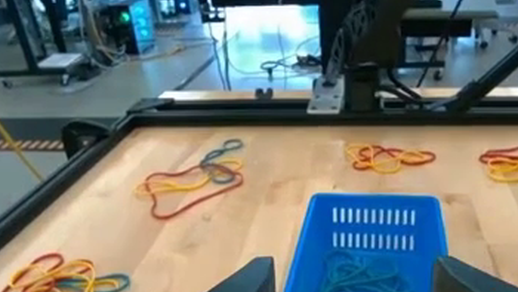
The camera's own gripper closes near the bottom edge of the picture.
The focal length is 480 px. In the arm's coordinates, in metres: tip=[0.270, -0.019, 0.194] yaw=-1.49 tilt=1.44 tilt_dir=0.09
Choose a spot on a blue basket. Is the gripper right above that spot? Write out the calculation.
Blue basket: at (376, 229)
Going straight down, the gripper lands: below the image
Gap right in the image ~ 0.043 m
Gap up in the image ~ 0.292 m
Image right, in the arm's axes = (cos(yaw), sin(yaw)) = (cos(-1.49), sin(-1.49)) = (0.081, -0.997)
Image up, in the arm's axes = (-sin(yaw), cos(yaw)) = (0.997, 0.081)
Move = gap right * image right + gap up * image up = 0.043 * (0.081, -0.997) + 0.292 * (0.997, 0.081) = (0.295, -0.019) m
Goal = tip + move = (0.270, -0.019) + (0.295, -0.019) = (0.565, -0.038) m
Length of the move = sqrt(0.295**2 + (-0.019)**2) = 0.296 m
Lined up (within 0.02 m)? 0.296 >= 0.02, so no
